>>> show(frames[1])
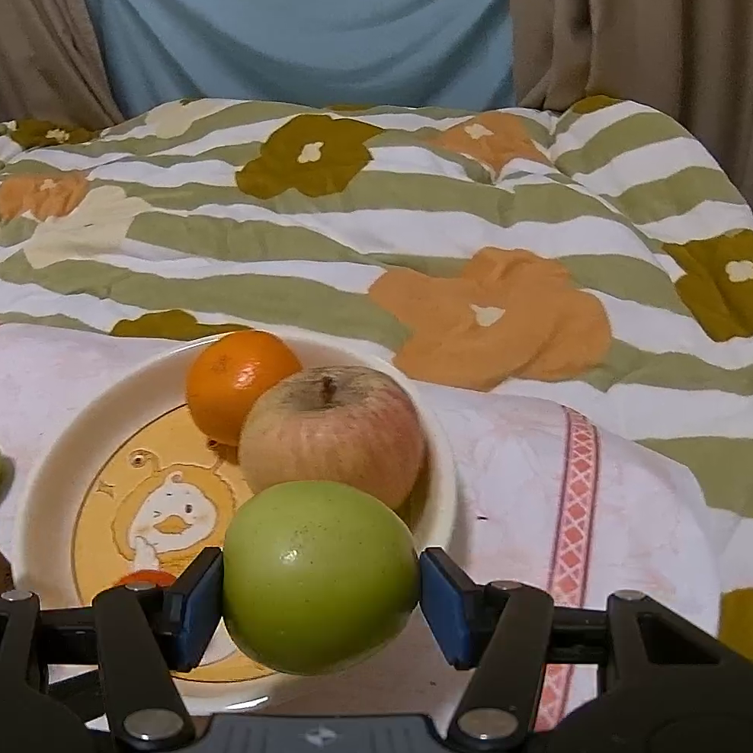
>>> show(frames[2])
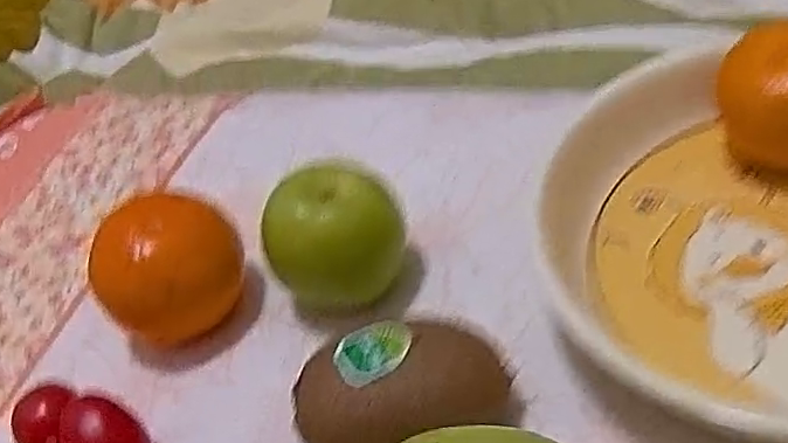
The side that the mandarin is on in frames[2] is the right.
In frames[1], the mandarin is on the left.
